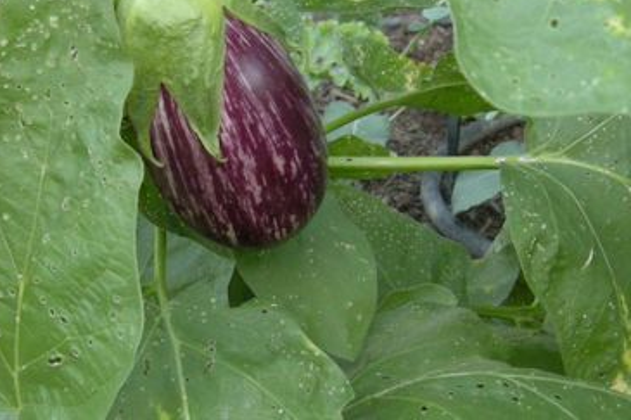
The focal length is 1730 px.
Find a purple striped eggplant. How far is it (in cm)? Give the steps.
Position in the image: (249, 149)
Edge pixels: (230, 246), (267, 35)
Span in the image = sqrt((267 - 230)^2 + (246 - 35)^2) = 214 px
Real span ≈ 9.7 cm
Distance from the camera = focal length * real span / span in the image = 1730 * 9.7 / 214 = 78.4 cm
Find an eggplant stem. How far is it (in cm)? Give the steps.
Position in the image: (414, 165)
Edge pixels: (329, 166), (522, 161)
Span in the image = sqrt((522 - 329)^2 + (166 - 161)^2) = 193 px
Real span ≈ 10.2 cm
Distance from the camera = focal length * real span / span in the image = 1730 * 10.2 / 193 = 91.4 cm
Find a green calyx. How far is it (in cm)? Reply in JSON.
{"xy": [177, 16], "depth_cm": 76.2}
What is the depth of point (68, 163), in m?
0.735
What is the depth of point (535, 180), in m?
0.905
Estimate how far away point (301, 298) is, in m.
0.885
